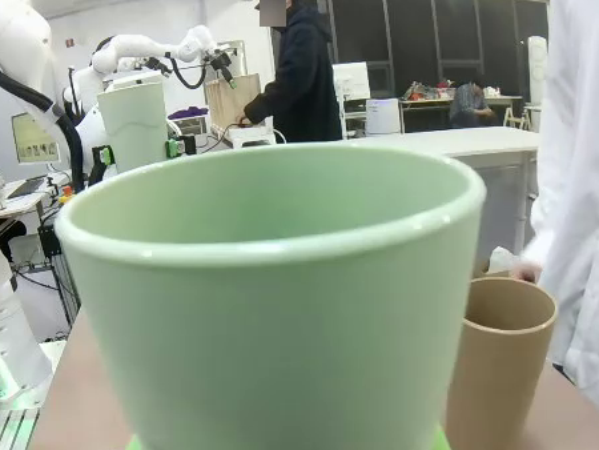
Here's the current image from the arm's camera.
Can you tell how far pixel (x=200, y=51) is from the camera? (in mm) 2082 millimetres
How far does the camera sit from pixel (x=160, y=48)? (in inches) 82.1 inches
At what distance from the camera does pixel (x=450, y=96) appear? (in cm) 646.5 centimetres
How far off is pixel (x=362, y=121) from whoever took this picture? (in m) 5.494 metres
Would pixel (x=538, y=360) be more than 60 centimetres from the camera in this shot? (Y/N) N
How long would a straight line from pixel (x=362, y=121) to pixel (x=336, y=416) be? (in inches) 221.3 inches
